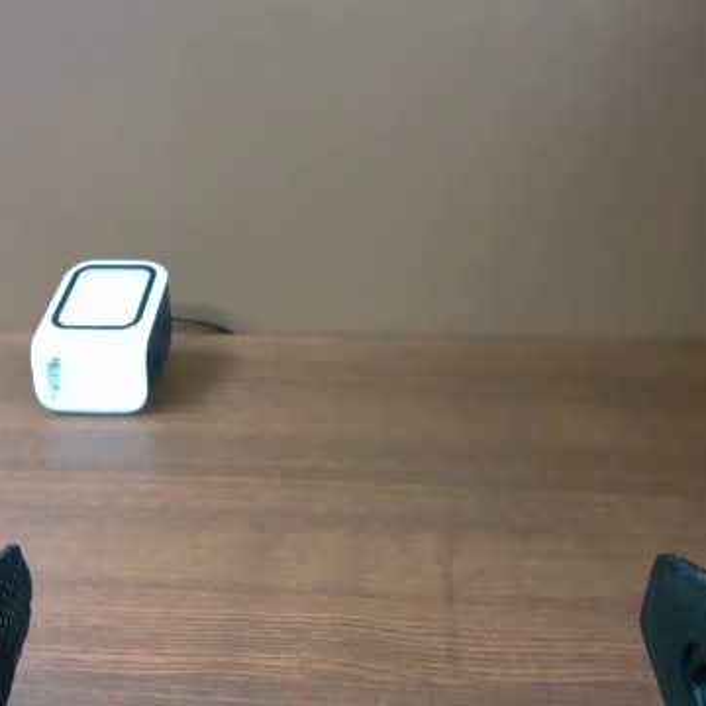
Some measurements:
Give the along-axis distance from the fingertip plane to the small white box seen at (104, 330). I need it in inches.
15 in
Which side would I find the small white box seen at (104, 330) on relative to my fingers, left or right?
Left
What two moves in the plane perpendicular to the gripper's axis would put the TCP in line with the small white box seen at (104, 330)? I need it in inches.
Left 7 in, down 5 in
